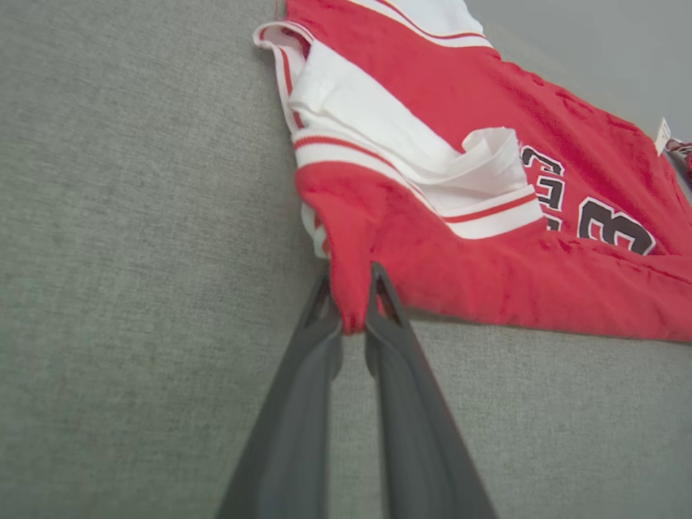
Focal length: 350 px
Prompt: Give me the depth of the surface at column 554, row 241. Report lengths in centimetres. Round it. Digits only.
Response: 20

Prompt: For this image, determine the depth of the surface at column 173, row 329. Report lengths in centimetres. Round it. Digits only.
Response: 13

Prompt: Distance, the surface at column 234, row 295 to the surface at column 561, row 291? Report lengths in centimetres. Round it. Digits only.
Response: 17

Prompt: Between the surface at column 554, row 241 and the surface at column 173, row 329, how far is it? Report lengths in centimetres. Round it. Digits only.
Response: 20

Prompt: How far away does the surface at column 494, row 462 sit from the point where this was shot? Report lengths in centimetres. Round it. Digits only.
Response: 15

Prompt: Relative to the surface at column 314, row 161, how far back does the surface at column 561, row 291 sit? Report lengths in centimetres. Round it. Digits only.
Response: 6

